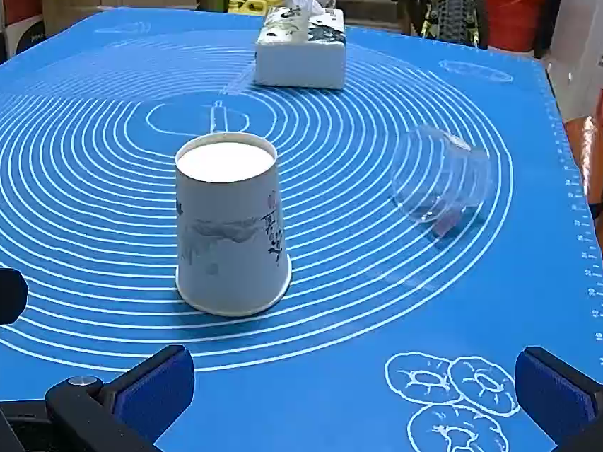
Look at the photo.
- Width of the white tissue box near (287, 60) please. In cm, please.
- 9 cm
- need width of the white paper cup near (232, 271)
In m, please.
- 0.05 m
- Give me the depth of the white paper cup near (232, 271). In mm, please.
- 263 mm
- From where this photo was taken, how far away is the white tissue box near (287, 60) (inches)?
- 20 in
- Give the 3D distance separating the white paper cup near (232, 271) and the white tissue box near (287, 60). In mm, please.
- 304 mm
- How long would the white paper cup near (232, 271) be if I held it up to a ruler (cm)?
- 10 cm
